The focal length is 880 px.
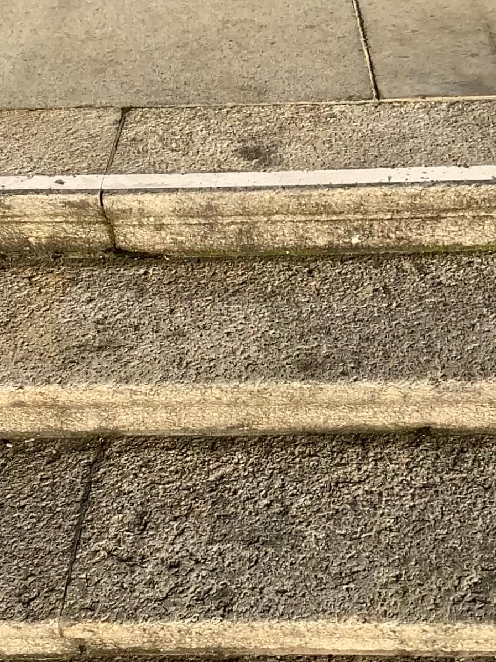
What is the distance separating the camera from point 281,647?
1.14m

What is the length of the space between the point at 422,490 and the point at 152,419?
1.34 feet

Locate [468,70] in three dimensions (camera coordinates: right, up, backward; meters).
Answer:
(0.45, 0.53, -1.81)

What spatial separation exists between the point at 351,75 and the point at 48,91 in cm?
62

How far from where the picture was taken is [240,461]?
132cm

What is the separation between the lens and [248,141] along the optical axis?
1.57 meters

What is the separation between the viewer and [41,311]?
143 cm

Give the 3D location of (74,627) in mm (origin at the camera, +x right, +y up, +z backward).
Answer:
(-223, -379, -1108)

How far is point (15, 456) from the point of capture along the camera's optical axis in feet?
4.44

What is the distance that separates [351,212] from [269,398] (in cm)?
38

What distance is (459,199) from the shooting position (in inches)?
57.0

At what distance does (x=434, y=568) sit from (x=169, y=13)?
63.2 inches

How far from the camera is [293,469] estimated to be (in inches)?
51.3

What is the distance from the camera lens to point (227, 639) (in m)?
1.11

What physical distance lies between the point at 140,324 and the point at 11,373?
22 cm

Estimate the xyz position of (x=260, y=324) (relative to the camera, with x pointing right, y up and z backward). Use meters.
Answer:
(0.02, 0.01, -1.38)

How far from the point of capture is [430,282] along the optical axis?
1457mm
